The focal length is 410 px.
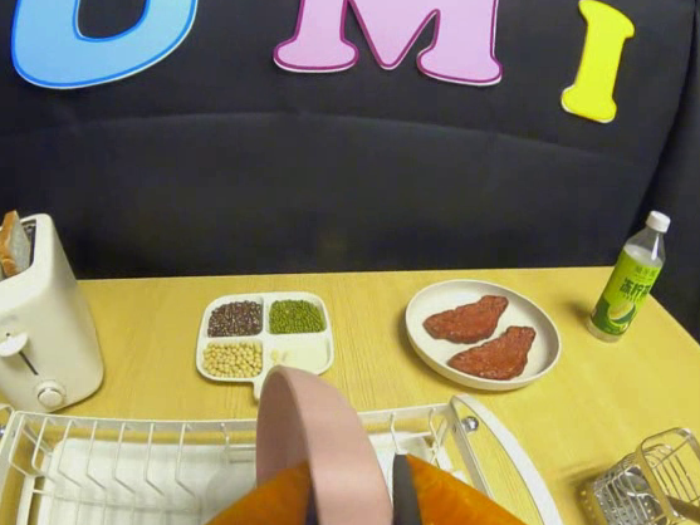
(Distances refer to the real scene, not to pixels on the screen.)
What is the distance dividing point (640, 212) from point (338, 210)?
764 millimetres

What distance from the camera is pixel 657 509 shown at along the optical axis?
18.9 centimetres

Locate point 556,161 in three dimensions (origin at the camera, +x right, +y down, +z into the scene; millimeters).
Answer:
(373, -220, 668)

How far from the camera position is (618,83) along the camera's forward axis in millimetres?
600

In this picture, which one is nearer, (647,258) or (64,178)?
(647,258)

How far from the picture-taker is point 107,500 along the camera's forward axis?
251 millimetres

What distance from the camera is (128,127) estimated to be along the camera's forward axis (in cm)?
46.1

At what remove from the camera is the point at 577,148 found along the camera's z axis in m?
0.664

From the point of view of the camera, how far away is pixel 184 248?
0.581 meters

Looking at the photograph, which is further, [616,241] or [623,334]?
[616,241]

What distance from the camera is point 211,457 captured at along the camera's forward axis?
31.1 cm

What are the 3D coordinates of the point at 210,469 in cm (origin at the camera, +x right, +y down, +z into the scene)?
(-12.4, 20.2, 30.0)

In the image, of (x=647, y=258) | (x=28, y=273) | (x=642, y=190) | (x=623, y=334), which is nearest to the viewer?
(x=28, y=273)

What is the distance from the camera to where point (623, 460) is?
24.9cm

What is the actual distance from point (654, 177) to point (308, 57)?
864 mm

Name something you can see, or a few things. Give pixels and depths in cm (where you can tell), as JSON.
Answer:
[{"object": "dark handle", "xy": [699, 514]}, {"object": "white wire dish rack", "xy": [106, 491]}, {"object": "pink plate", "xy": [329, 479], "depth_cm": 10.2}, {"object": "small wire basket", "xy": [656, 485]}, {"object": "bottle", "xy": [631, 284], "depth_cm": 44.7}, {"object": "worktop", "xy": [621, 416], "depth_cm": 37.4}]

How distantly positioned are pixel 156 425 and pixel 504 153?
64.7 centimetres

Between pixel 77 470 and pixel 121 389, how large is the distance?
120 mm
